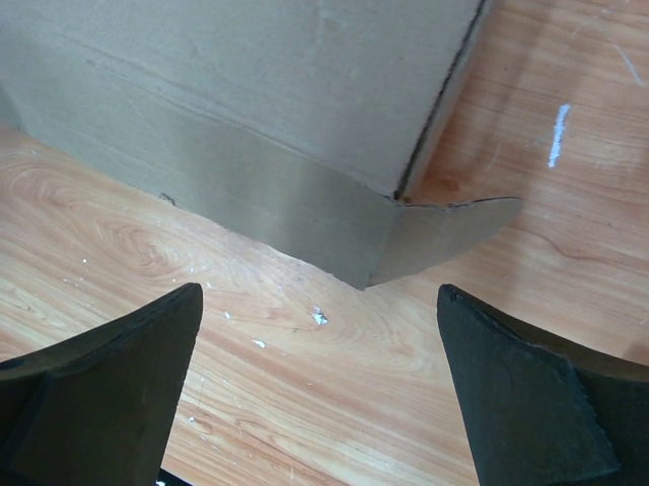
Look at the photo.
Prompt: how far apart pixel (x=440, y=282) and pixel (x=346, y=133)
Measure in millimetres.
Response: 103

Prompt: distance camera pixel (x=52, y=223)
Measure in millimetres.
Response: 263

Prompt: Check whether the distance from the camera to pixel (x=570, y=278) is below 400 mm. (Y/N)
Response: Y

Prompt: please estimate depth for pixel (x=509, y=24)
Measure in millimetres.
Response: 161

